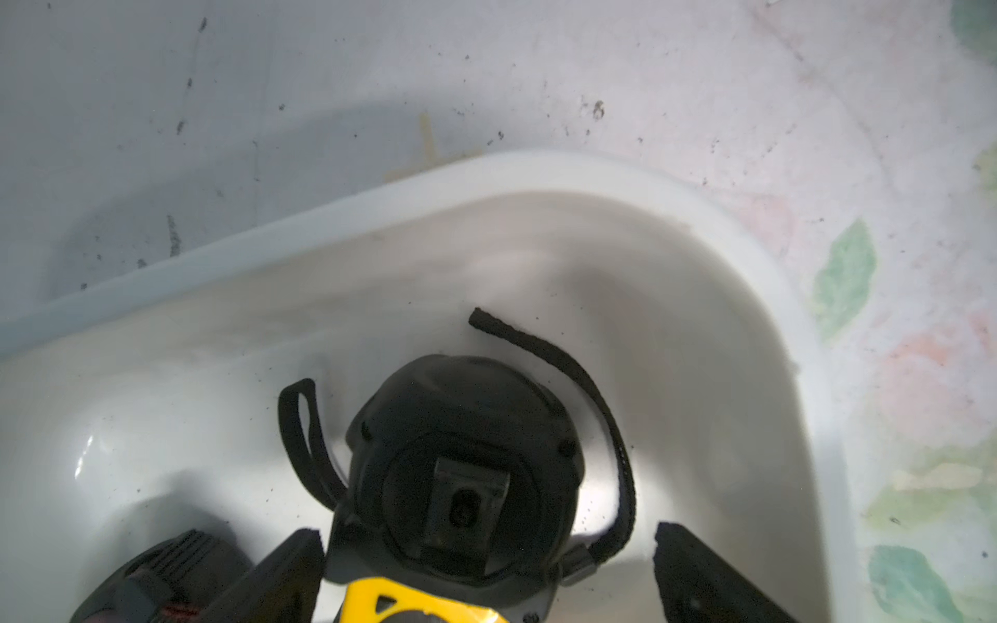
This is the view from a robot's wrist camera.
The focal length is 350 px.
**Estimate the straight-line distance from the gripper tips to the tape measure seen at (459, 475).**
About 0.024 metres.

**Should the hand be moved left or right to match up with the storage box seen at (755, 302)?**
Right.

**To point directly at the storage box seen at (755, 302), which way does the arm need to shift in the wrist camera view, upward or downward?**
Up.

